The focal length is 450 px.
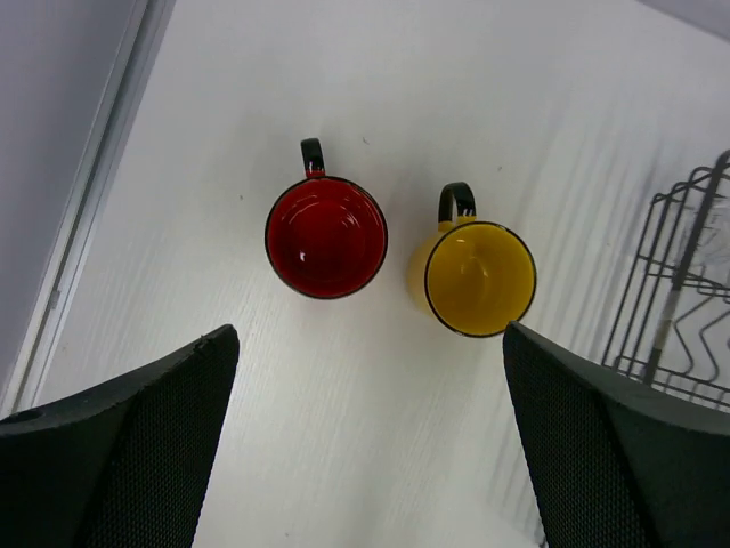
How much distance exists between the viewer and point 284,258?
35.0 cm

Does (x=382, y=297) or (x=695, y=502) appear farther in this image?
(x=382, y=297)

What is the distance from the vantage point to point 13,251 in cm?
37.5

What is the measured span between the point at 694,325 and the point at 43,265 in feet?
2.048

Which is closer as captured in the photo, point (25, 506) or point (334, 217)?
point (25, 506)

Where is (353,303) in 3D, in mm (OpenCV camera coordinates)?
(-17, 25, 409)

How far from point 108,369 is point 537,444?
15.20 inches

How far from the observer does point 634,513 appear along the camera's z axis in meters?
0.074

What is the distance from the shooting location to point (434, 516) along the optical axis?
0.424 metres

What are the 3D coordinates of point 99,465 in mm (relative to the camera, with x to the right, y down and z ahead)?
(-46, 32, 75)

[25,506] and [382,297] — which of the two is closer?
[25,506]

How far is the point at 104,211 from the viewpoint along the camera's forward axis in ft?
1.258

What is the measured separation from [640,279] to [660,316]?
0.044m

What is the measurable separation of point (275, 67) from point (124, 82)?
136 mm

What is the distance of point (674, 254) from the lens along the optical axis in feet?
1.441

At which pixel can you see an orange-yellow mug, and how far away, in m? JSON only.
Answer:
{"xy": [478, 277], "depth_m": 0.415}

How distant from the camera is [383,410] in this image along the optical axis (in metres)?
0.415

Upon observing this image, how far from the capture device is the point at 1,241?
36.0cm

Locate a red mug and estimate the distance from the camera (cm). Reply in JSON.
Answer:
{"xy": [326, 236], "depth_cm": 39.3}
